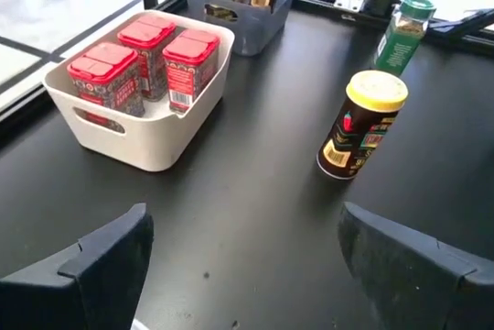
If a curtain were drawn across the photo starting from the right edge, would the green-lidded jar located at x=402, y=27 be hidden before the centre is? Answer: yes
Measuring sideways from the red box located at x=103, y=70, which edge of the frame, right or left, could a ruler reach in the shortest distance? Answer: left
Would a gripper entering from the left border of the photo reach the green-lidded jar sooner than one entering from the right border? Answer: no
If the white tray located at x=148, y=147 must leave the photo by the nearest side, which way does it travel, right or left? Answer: left
